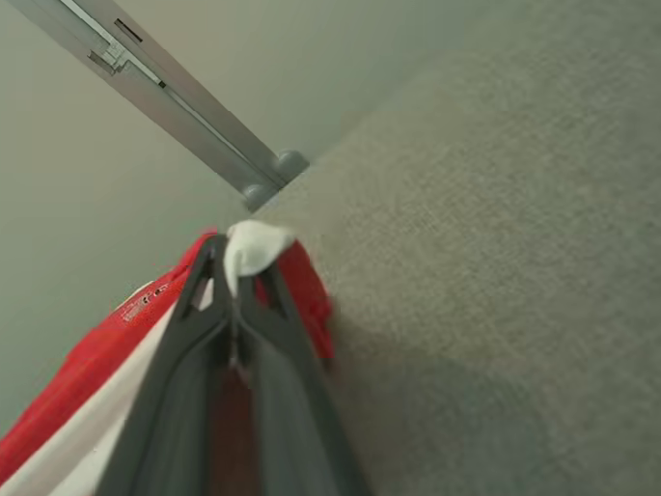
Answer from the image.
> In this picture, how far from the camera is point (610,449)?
Around 127mm.
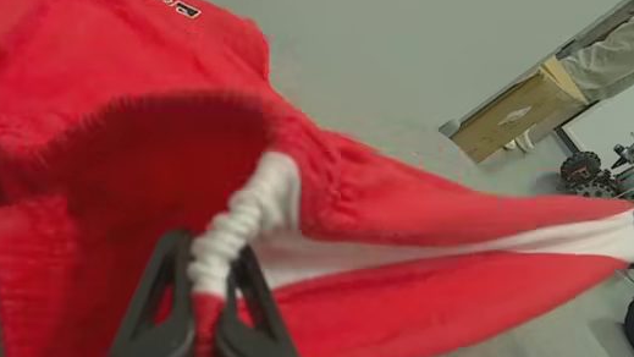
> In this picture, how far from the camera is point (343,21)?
Around 846mm.
